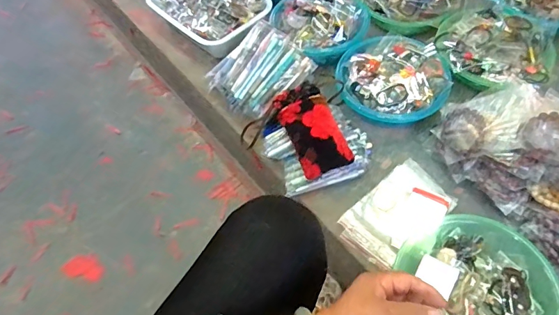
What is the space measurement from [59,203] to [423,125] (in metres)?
0.855

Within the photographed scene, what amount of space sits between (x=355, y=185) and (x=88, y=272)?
605 mm

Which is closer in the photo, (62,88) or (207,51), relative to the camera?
(207,51)

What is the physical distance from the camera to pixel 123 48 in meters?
1.304

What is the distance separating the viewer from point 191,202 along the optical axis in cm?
102.3

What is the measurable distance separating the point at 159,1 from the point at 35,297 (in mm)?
704

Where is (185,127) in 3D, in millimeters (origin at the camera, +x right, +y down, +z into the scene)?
(-248, -82, 1133)

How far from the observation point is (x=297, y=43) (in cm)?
86.6

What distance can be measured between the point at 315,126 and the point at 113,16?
87.2cm

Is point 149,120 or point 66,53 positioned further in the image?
point 66,53

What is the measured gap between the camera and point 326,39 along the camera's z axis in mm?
889

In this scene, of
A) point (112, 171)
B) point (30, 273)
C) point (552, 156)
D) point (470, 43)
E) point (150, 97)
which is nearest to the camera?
point (552, 156)

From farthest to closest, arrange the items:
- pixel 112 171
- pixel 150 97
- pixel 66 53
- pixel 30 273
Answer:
pixel 66 53 → pixel 150 97 → pixel 112 171 → pixel 30 273

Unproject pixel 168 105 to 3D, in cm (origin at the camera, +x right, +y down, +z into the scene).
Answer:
(-30.5, -14.7, 117.3)

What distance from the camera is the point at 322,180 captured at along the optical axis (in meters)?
0.753

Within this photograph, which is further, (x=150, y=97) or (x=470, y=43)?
(x=150, y=97)

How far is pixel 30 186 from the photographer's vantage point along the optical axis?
1.080m

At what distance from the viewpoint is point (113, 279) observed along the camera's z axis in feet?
3.111

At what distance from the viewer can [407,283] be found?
0.405 meters

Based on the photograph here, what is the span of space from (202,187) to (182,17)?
16.09 inches

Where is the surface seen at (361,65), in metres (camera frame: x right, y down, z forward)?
(0.170, -0.191, 0.835)

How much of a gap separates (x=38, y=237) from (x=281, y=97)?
0.640 m

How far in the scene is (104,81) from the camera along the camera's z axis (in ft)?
4.080
